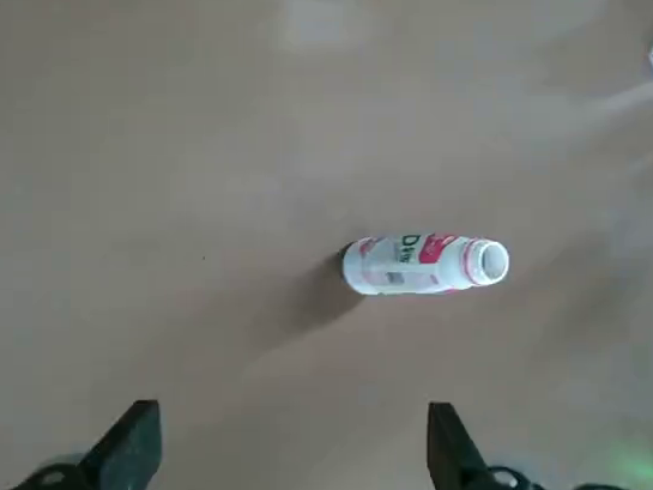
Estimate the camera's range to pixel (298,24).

20.9 inches

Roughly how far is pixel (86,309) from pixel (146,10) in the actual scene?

11.6 inches

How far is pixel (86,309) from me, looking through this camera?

16.5 inches

